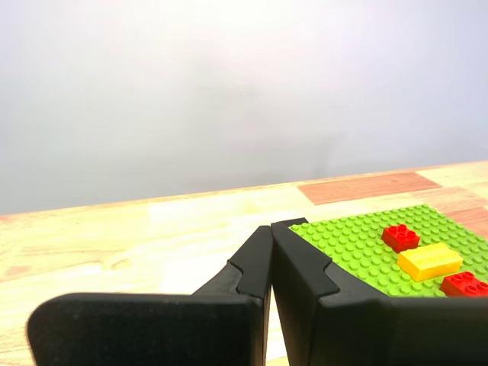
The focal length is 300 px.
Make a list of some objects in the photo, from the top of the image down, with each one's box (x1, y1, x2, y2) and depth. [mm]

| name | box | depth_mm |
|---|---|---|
| green building block baseplate | [291, 205, 488, 297] | 398 |
| red toy brick | [382, 224, 420, 253] | 383 |
| yellow toy brick | [397, 242, 463, 281] | 338 |
| red toy brick | [440, 271, 488, 297] | 311 |

